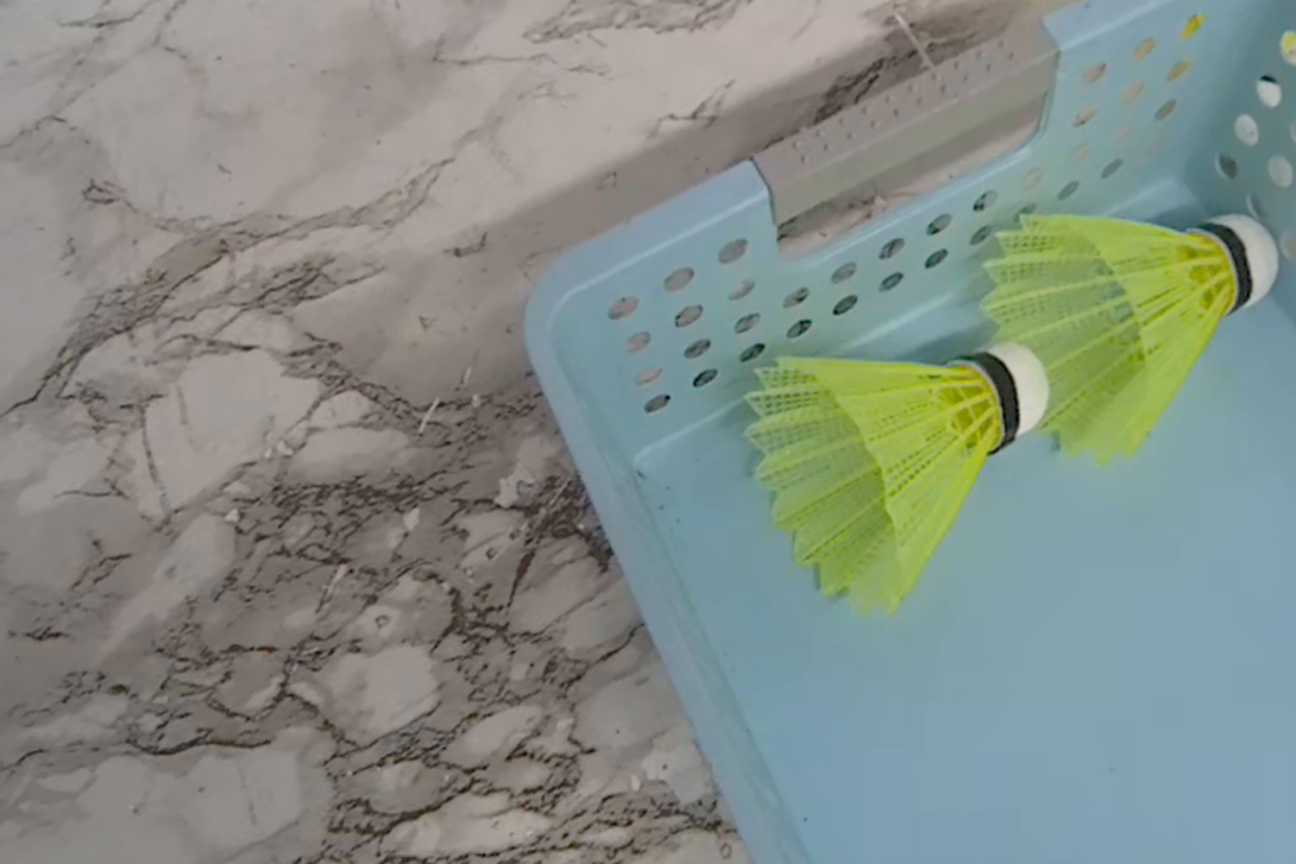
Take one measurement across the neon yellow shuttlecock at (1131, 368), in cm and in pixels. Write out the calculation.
True size ≈ 5.6 cm
Opposite edges: (1131, 222), (1131, 452)
Size in pixels = 452 − 222 = 230 px
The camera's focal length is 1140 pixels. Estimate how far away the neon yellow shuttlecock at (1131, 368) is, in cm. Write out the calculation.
Depth = focal length × true size / size in pixels = 1140 × 5.6 / 230 = 27.8 cm
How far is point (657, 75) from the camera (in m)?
0.38
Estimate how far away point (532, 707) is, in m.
0.30
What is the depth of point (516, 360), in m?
0.34
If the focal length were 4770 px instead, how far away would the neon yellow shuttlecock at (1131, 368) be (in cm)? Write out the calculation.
Depth = focal length × true size / size in pixels = 4770 × 5.6 / 230 = 116.1 cm
